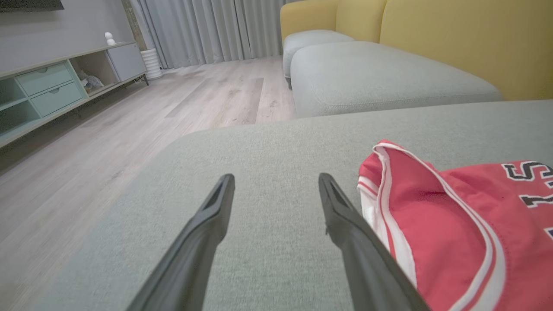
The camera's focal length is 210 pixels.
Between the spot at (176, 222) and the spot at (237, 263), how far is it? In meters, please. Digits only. 0.100
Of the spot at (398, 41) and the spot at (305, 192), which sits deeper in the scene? spot at (398, 41)
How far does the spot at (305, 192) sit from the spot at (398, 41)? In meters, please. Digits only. 1.365
